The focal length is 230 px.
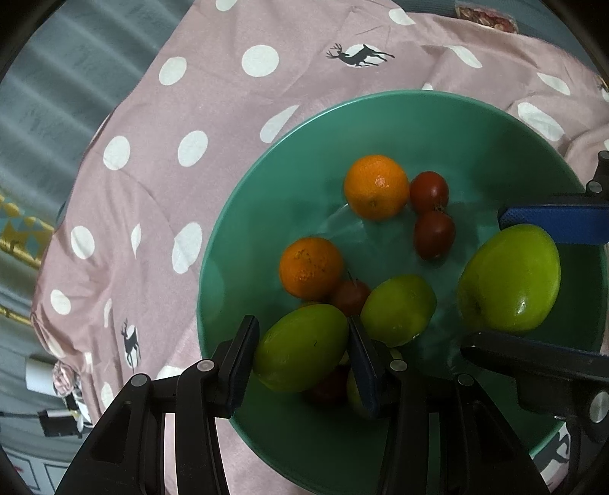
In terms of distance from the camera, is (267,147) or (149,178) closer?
(267,147)

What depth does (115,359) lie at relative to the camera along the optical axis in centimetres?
29.7

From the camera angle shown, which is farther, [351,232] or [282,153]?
[351,232]

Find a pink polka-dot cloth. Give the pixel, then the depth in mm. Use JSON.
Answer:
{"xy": [171, 114], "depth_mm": 327}

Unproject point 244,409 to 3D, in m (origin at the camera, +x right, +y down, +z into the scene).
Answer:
(-0.028, 0.072, 0.095)

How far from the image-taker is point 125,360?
11.20 inches

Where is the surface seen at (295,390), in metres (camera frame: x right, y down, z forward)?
(-0.003, 0.057, 0.093)

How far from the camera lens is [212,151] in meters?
0.327

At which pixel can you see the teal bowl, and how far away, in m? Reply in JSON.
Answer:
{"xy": [213, 266], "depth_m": 0.133}

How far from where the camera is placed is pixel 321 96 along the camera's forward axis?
24.6 cm

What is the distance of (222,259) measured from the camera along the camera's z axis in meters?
0.138

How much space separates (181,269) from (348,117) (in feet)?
0.829

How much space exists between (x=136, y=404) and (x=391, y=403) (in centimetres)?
8.2

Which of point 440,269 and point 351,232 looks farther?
point 351,232

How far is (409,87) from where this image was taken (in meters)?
0.203

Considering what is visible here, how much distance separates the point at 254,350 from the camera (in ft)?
0.330

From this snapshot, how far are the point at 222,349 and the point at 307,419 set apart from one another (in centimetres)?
6.3

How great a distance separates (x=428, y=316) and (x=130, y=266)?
0.476 m

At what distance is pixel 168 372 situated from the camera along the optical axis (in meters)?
0.188

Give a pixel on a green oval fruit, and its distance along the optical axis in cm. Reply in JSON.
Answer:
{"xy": [300, 348], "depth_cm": 9.1}
